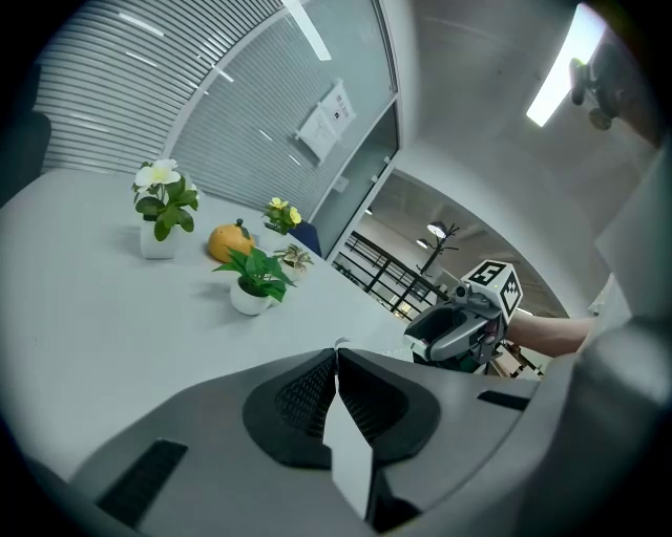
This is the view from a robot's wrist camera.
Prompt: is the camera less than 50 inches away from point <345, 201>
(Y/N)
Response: N

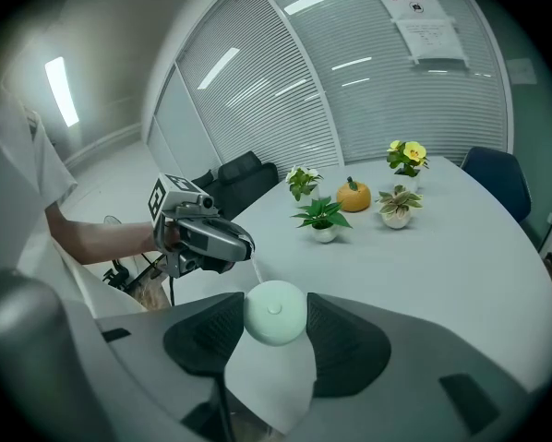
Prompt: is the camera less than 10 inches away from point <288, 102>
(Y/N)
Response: N

